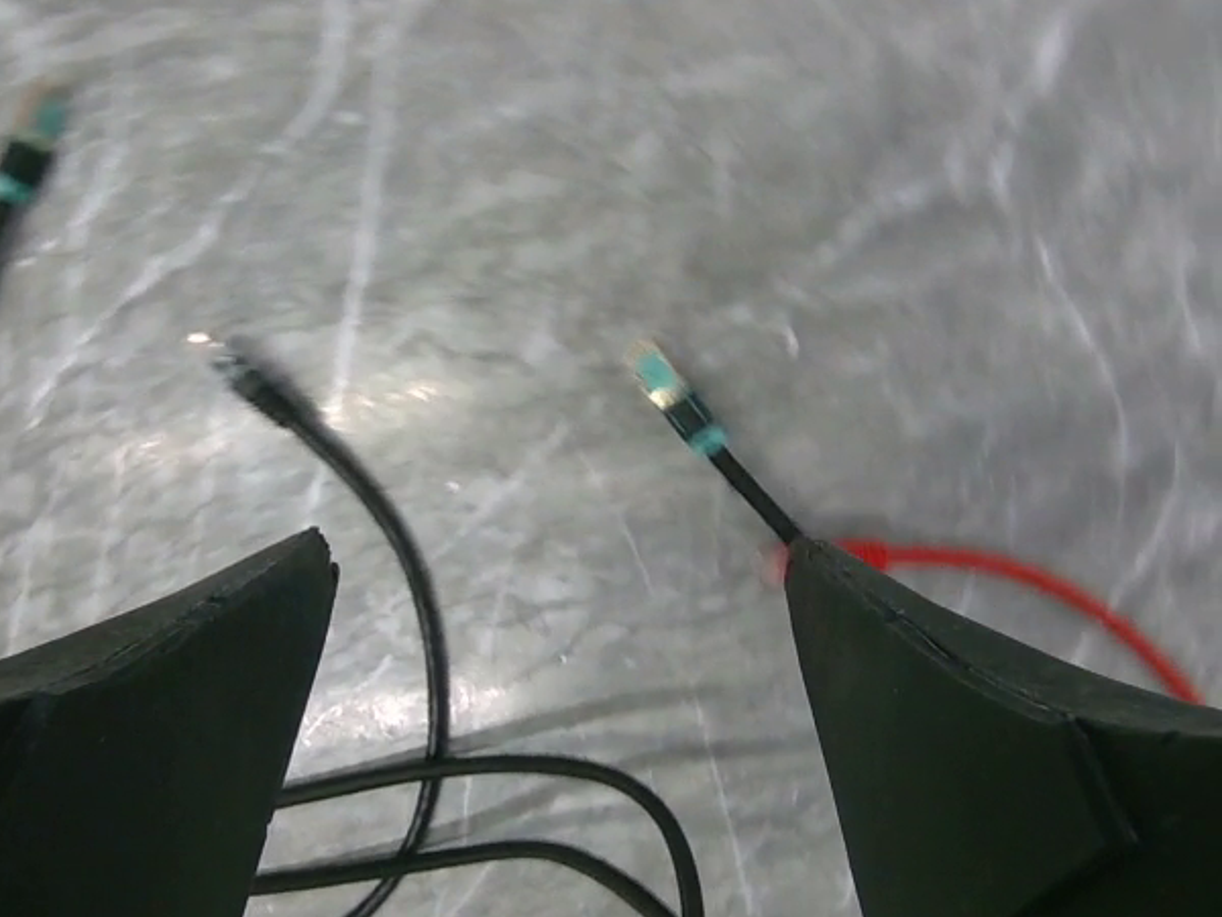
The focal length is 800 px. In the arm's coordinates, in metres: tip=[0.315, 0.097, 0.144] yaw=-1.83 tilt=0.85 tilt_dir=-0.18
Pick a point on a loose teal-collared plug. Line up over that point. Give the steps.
Loose teal-collared plug: pixel (662, 390)
Spot straight below the gripper: (609, 498)
Offset right in the picture ≈ 0.019 m
Offset up in the picture ≈ 0.038 m
Picture right, in the arm's axes = (cos(yaw), sin(yaw)) = (cos(-1.83), sin(-1.83)) = (-0.256, -0.967)
Picture up, in the arm's axes = (-sin(yaw), cos(yaw)) = (0.967, -0.256)
Move = offset right · picture right + offset up · picture up = 0.019 · (-0.256, -0.967) + 0.038 · (0.967, -0.256) = (0.032, -0.028) m
New position = tip + move = (0.315, 0.097) + (0.032, -0.028) = (0.347, 0.069) m
Distance to move = √(0.032² + (-0.028)²) = 0.043 m
Lined up before moving (within 0.02 m)? 0.043 ≥ 0.02, so no
